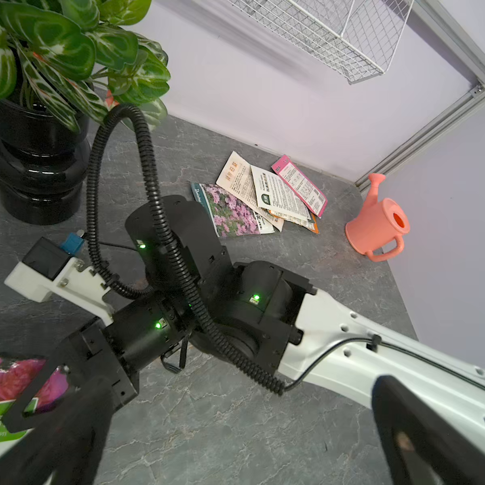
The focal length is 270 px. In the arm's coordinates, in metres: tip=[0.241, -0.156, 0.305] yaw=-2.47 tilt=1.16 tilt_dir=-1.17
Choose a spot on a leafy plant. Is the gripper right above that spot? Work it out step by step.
Leafy plant: pixel (51, 39)
Where the gripper would land: (99, 427)
Error right in the picture: about -0.121 m
Error up in the picture: about 0.190 m
Picture right, in the arm's axes = (cos(yaw), sin(yaw)) = (cos(-2.47), sin(-2.47)) = (-0.783, -0.622)
Picture up, in the arm's axes = (-sin(yaw), cos(yaw)) = (0.622, -0.783)
Move = error right * picture right + error up * picture up = -0.121 * (-0.783, -0.622) + 0.190 * (0.622, -0.783) = (0.213, -0.074) m
New position = tip + move = (0.241, -0.156) + (0.213, -0.074) = (0.454, -0.230) m
Distance to move = sqrt(0.213^2 + (-0.074)^2) = 0.225 m
Lined up (within 0.02 m)? 0.225 >= 0.02, so no
